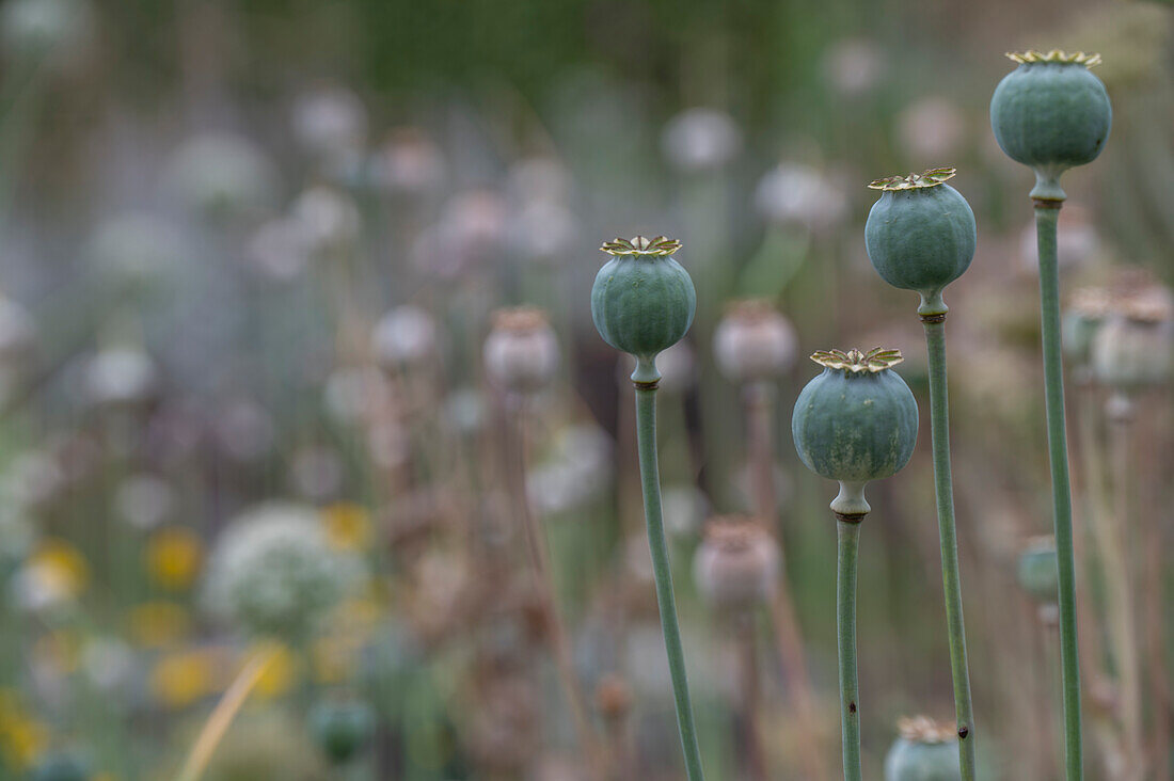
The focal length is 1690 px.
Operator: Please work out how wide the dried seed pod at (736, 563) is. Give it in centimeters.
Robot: Approximately 4.2 cm
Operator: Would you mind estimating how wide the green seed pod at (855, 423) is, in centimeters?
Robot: Approximately 3.8 cm
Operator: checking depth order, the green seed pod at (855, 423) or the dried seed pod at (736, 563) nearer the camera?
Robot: The green seed pod
